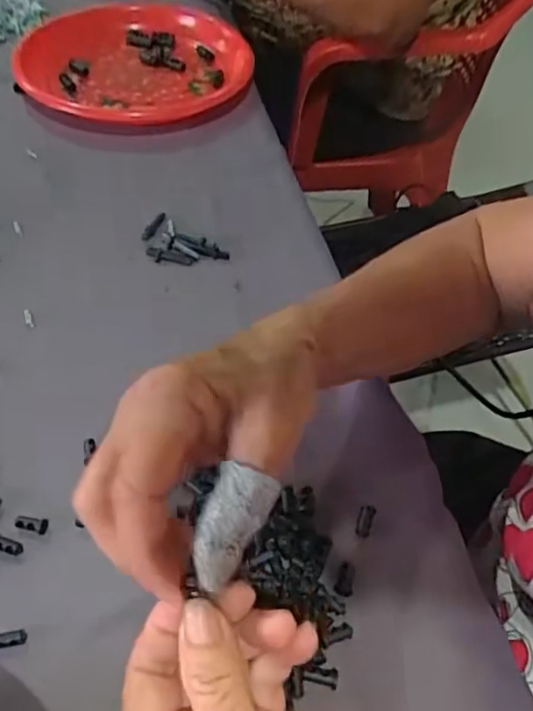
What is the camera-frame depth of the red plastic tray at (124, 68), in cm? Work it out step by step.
Opposite edges: (12, 65), (254, 65)
Physical size parallel to the image plane ~ 24.3 cm
Size in the image = 254 - 12 = 242 px
Focal length ~ 590 px
Depth = focal length * physical size / size in the image = 590 * 24.3 / 242 = 59.2 cm
